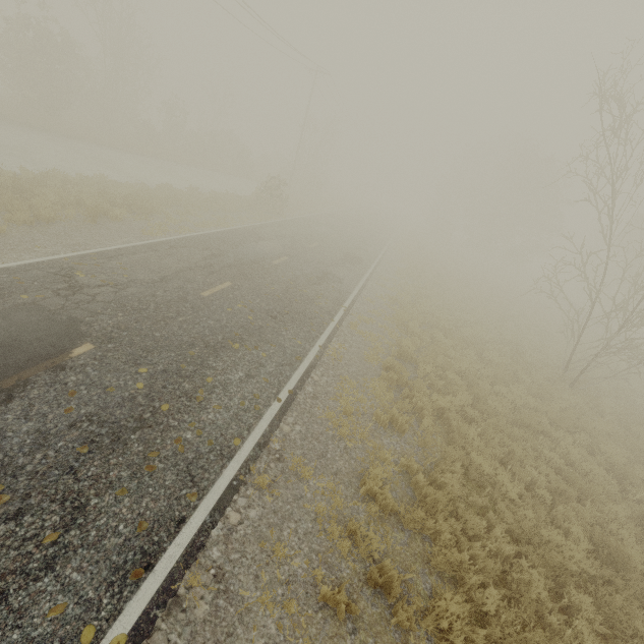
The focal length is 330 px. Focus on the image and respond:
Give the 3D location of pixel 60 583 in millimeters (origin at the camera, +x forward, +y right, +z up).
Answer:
(3373, -2723, -2724)

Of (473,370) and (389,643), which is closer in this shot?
(389,643)

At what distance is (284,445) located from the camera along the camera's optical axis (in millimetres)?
6183

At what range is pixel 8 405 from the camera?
4.71 meters

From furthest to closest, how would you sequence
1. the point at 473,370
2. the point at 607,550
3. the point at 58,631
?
the point at 473,370 → the point at 607,550 → the point at 58,631

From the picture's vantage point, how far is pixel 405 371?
9379 millimetres

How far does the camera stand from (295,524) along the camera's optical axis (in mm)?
4972

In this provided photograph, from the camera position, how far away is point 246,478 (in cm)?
529

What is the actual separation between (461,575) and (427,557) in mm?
656

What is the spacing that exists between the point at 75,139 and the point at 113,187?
13.2 metres

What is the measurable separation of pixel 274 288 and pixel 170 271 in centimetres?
341

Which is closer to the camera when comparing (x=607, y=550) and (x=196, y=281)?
(x=607, y=550)

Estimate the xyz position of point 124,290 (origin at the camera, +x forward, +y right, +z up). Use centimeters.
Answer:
(830, -503, 80)

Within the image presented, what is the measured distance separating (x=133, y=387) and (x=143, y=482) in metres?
1.89

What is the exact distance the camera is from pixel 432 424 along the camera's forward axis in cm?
829

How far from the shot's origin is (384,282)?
18735 mm

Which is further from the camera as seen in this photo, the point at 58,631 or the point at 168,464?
the point at 168,464

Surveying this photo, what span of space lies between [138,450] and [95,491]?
76 centimetres

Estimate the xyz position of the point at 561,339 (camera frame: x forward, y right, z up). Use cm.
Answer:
(2008, 1474, -107)

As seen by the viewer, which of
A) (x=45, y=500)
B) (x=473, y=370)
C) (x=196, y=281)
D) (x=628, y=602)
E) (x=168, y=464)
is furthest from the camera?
(x=473, y=370)
